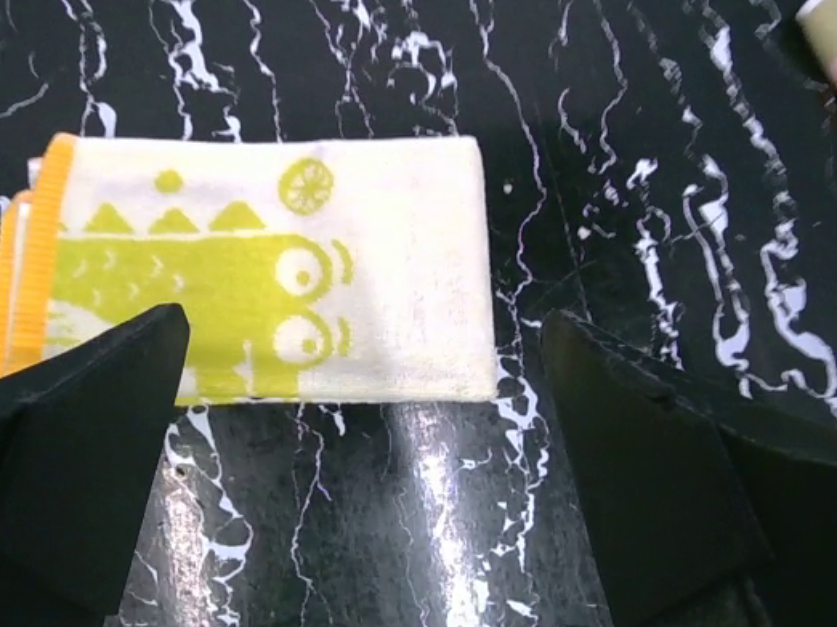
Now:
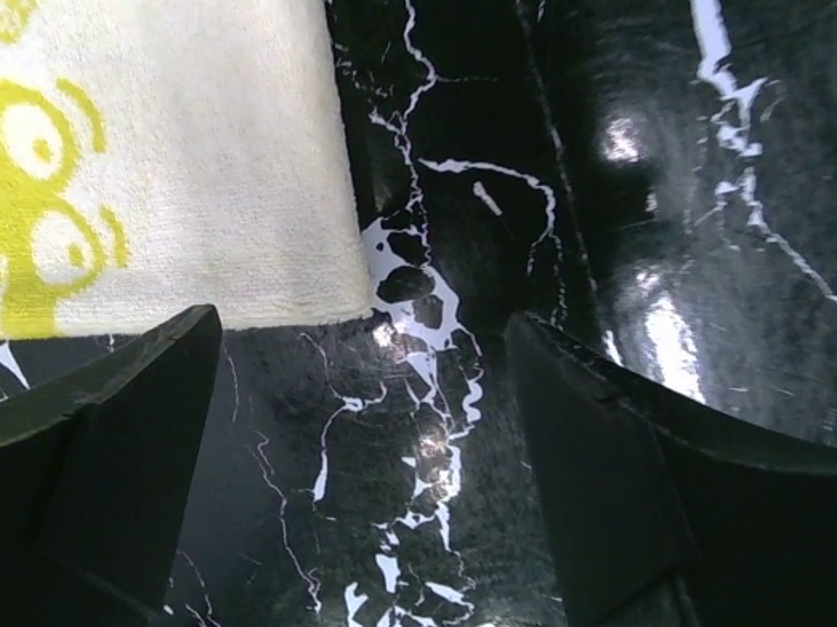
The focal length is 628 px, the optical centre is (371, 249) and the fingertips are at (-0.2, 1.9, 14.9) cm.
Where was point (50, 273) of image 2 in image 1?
[286, 355]
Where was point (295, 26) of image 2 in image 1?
[476, 239]
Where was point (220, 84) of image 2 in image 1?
[433, 259]
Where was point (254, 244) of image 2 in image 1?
[437, 349]
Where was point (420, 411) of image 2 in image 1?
[511, 469]
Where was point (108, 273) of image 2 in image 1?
[332, 359]
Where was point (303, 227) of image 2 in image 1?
[468, 342]
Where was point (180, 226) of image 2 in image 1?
[389, 335]
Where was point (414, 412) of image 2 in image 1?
[507, 470]
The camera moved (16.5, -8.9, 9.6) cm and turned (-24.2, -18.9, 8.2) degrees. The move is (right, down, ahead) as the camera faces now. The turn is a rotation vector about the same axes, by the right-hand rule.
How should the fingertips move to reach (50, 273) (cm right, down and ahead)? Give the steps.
Match in image 1: (286, 355)
Lens distortion: small
Without the rotation = (286, 355) rotated by (24.2, 18.9, -8.2) degrees = (495, 79)
Shift in x = 495 - 50 = 445 px
Pixels from centre = 495 - 371 = 124 px
Depth = (focal length * move right - pixels from centre * move ahead) / shift = (628 * 16.5 - 124 * 9.6) / 445 = (10362 - 1190.4) / 445 = 9171.6 / 445 = 20.6 cm
Right of the camera = (x - centre x) * depth / focal length = (50 - 371) * 20.6 / 628 = -10.5 cm
Down from the camera = (y - centre y) * depth / focal length = (273 - 249) * 20.6 / 628 = 0.8 cm
From the fingertips = (right, down, depth) - fingertips = (-10.5, 0.8, 20.6) - (-0.2, 1.9, 14.9) = (-10.3, -1.1, 5.7) cm
Is that point where the fingertips would close? no
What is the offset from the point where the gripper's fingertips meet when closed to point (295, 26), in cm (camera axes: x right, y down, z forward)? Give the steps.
Match in image 1: (476, 239)
Lens distortion: small
Without the rotation = (476, 239) rotated by (24.2, 18.9, -8.2) degrees = (716, -106)
Shift in x = 716 - 295 = 421 px
Pixels from centre = 716 - 371 = 345 px
Depth = (focal length * move right - pixels from centre * move ahead) / shift = (628 * 16.5 - 345 * 9.6) / 421 = (10362 - 3312) / 421 = 7050 / 421 = 16.7 cm
Right of the camera = (x - centre x) * depth / focal length = (295 - 371) * 16.7 / 628 = -2.0 cm
Down from the camera = (y - centre y) * depth / focal length = (26 - 249) * 16.7 / 628 = -5.9 cm
From the fingertips = (right, down, depth) - fingertips = (-2.0, -5.9, 16.7) - (-0.2, 1.9, 14.9) = (-1.8, -7.8, 1.8) cm
Is that point where the fingertips would close? no
